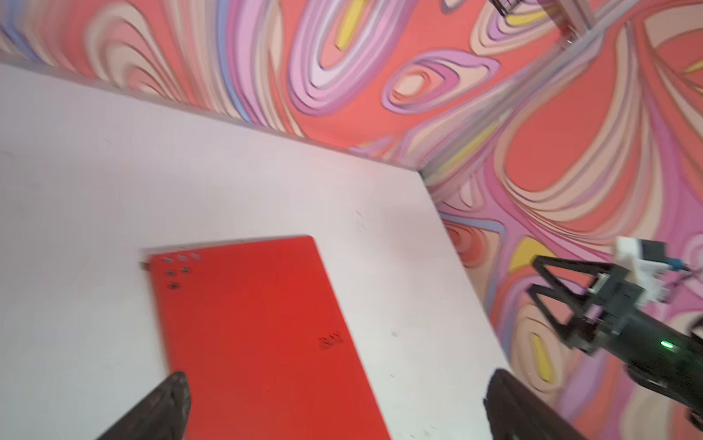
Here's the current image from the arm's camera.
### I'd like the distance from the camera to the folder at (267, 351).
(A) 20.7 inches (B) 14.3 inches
(B)

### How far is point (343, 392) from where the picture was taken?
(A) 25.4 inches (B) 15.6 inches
(B)

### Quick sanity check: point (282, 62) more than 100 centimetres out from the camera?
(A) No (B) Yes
(A)

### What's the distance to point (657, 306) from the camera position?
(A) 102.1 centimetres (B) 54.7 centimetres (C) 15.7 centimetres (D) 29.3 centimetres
(B)

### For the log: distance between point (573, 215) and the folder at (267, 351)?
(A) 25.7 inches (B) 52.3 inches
(A)

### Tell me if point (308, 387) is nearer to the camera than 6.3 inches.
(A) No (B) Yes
(A)

